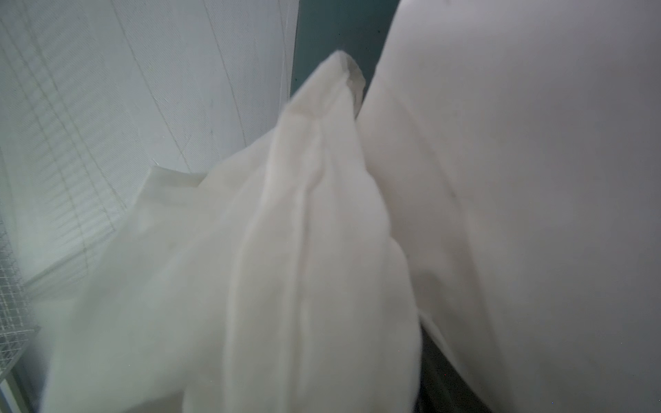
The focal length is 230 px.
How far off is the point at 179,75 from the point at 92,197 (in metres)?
0.21

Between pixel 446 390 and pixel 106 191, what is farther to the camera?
pixel 106 191

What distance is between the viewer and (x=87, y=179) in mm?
320

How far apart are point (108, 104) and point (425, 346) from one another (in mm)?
421

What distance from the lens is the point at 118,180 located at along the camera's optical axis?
1.092ft

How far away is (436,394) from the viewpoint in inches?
2.49

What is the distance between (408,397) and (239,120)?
0.37 meters

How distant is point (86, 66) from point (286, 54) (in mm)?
239

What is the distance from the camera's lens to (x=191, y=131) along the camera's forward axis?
338 millimetres

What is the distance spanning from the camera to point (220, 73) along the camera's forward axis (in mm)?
321

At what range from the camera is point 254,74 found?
33.4cm

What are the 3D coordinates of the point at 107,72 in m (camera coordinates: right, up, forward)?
(-0.280, 0.148, 0.284)

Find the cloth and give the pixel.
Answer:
(286, 250)

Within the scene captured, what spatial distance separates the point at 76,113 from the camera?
290mm

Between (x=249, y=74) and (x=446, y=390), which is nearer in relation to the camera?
(x=446, y=390)

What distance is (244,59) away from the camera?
1.062 feet

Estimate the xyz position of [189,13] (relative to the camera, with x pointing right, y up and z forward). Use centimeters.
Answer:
(-18.1, 21.7, 28.5)
